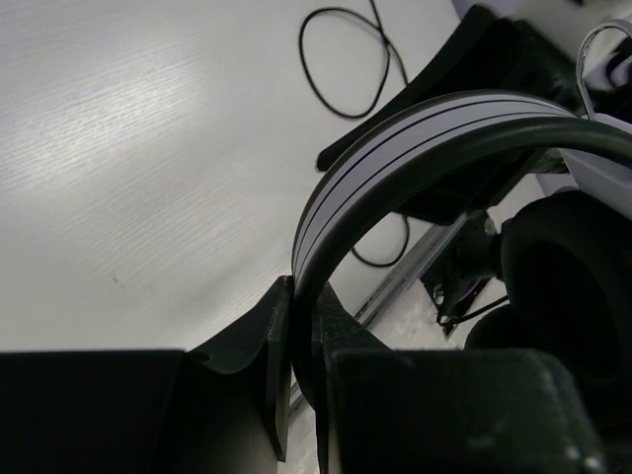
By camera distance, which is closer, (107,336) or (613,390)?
(613,390)

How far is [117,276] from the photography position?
324 millimetres

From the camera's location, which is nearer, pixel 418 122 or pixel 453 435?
pixel 453 435

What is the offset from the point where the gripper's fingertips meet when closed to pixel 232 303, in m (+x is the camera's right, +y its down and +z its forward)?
(-0.079, 0.044, 0.232)

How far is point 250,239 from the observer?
0.40 metres

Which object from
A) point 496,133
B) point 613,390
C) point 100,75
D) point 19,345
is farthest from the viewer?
point 100,75

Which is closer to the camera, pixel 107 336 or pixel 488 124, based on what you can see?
pixel 488 124

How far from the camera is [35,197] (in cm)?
29.5

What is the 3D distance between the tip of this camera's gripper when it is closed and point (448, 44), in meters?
0.16

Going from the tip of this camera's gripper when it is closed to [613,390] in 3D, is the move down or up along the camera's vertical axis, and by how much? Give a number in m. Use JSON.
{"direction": "down", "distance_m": 0.040}

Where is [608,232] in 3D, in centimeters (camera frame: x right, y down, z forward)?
(10.1, -0.3, 13.3)

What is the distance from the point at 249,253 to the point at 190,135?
0.420 feet

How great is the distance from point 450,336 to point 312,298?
512 mm

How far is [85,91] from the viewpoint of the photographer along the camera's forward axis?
321mm

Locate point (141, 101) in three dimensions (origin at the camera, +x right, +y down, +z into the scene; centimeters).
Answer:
(-16.0, -12.8, 34.6)

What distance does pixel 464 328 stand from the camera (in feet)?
1.94

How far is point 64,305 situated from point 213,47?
28.0 centimetres

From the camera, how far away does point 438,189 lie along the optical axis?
0.23 m

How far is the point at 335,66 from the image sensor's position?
0.48m

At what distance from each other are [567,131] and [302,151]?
0.37 metres

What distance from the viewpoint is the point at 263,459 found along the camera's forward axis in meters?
0.08

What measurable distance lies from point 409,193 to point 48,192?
1.020ft

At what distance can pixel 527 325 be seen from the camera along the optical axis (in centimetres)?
18.3

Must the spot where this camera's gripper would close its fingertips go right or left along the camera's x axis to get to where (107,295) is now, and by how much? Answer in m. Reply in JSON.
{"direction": "left", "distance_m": 0.170}

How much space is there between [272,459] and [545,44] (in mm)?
217

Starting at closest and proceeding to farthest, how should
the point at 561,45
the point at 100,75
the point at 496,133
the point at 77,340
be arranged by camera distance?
the point at 496,133, the point at 561,45, the point at 77,340, the point at 100,75

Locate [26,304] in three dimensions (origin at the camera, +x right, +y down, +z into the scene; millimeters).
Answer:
(-220, 47, 287)
